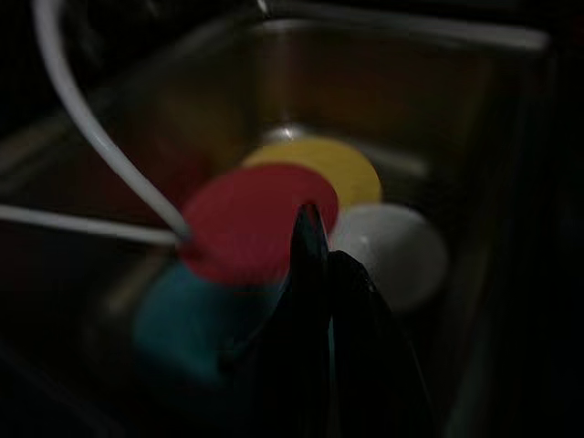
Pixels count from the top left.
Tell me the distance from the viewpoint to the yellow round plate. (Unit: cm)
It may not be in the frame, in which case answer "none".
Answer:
Roughly 55 centimetres.
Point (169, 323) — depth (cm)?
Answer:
Roughly 41 centimetres.
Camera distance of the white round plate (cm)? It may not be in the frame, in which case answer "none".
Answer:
Roughly 42 centimetres.
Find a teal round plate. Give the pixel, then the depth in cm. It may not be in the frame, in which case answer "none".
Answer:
(187, 319), 41 centimetres
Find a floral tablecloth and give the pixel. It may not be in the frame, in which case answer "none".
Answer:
none
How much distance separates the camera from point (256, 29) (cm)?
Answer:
Roughly 49 centimetres.
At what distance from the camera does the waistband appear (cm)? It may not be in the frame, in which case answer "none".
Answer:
none
